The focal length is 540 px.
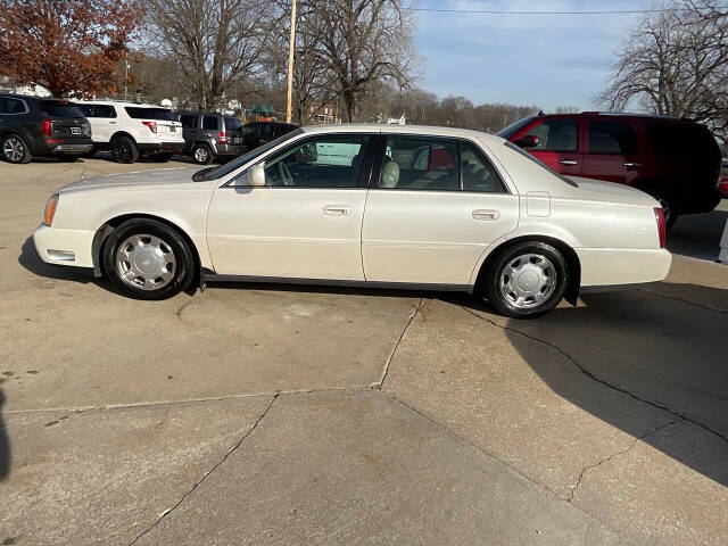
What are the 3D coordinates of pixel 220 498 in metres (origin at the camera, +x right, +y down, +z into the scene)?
(-0.61, 0.96, 2.31)

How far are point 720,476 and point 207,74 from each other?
33383mm

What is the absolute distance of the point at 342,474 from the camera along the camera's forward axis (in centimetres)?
251

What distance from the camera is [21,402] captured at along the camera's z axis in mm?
2918

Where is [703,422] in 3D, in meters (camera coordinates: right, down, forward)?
(1.98, 0.87, 3.15)

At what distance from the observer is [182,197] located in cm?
432

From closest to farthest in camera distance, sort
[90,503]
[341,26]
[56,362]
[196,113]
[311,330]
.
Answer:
[90,503], [56,362], [311,330], [196,113], [341,26]

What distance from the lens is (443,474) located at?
2.55 m

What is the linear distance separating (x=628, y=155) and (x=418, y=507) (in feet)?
23.3

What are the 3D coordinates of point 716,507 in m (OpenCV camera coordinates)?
(1.58, 1.05, 2.42)

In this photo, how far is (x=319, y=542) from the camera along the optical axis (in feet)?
6.91

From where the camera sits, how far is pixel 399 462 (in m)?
2.62

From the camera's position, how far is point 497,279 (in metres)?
4.44

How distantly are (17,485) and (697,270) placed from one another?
7317mm

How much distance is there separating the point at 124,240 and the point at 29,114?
10.9m

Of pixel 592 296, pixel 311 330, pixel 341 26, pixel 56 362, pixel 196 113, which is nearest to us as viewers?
pixel 56 362

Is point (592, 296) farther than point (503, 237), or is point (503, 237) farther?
point (592, 296)

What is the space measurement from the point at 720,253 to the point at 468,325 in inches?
202

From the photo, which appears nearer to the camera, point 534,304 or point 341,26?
point 534,304

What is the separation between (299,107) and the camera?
3031 cm

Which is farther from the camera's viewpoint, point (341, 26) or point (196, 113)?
point (341, 26)

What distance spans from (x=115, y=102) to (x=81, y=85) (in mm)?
6424

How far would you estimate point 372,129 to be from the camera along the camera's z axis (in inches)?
178
